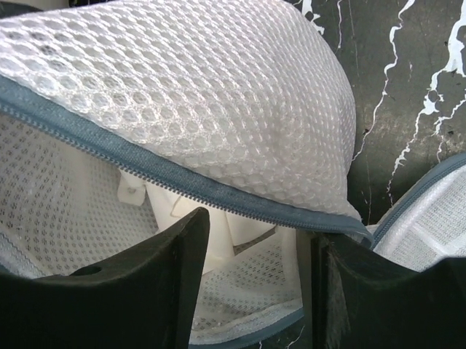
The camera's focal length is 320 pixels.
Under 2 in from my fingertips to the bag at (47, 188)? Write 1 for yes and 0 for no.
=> 0
